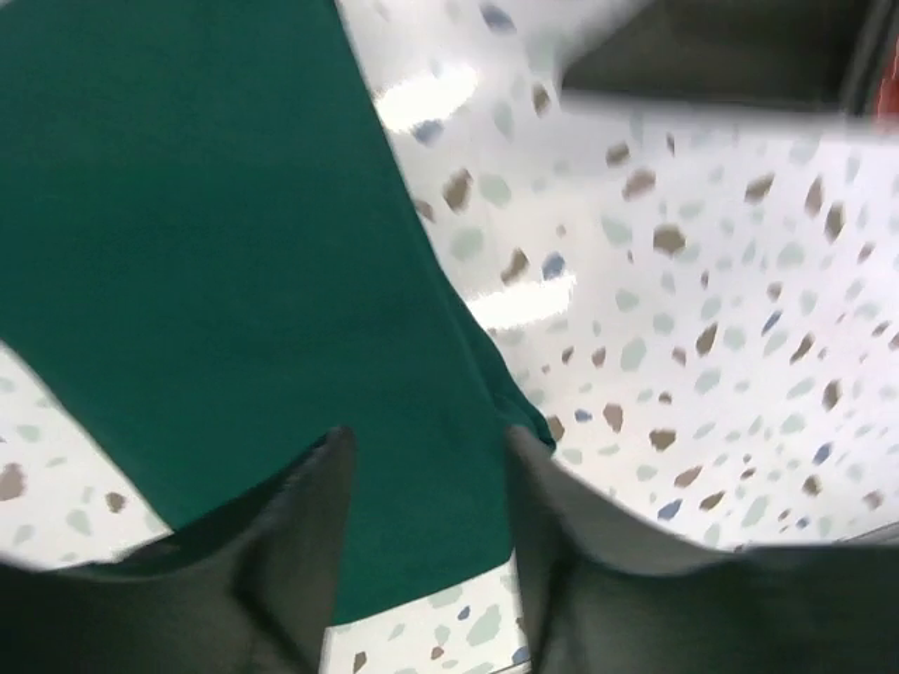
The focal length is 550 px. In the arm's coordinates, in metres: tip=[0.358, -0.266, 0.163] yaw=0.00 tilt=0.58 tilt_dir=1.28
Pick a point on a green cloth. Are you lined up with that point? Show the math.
Green cloth: pixel (226, 291)
Spot straight below the gripper: (388, 312)
Error right in the picture ≈ -0.077 m
Error up in the picture ≈ 0.013 m
Picture right, in the arm's axes = (cos(yaw), sin(yaw)) = (cos(0.00), sin(0.00)) = (1.000, 0.000)
Picture up, in the arm's axes = (-sin(yaw), cos(yaw)) = (0.000, 1.000)
Move = error right · picture right + error up · picture up = -0.077 · (1.000, 0.000) + 0.013 · (0.000, 1.000) = (-0.077, 0.013) m
Target = tip + move = (0.358, -0.266) + (-0.077, 0.013) = (0.281, -0.253) m
Length of the move = √((-0.077)² + 0.013²) = 0.078 m
Lined up (within 0.02 m)? 0.078 ≥ 0.02, so no
